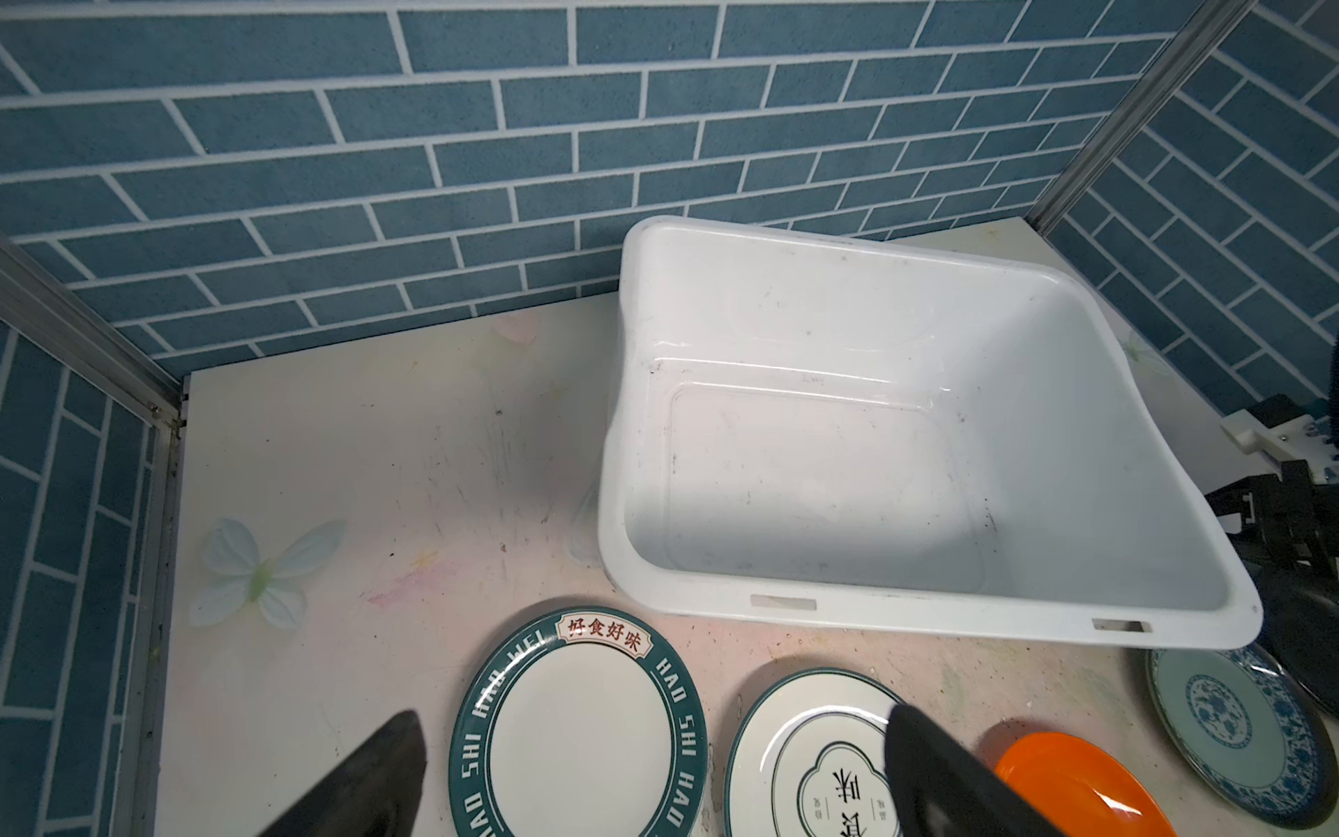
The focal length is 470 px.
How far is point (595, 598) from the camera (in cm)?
39.8
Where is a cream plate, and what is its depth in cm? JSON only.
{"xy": [806, 780], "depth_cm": 35.1}
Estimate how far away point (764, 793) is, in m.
0.344
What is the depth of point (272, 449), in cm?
43.0
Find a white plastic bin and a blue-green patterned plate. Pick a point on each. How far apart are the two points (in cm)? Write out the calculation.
White plastic bin: at (886, 448), depth ≈ 49.7 cm
Blue-green patterned plate: at (579, 739), depth ≈ 34.5 cm
Difference across the image ≈ 36.3 cm
Depth difference = 49.7 - 34.5 = 15.2 cm
Distance = √(difference across the image² + depth difference²) = √(36.3² + 15.2²) = 39.4 cm
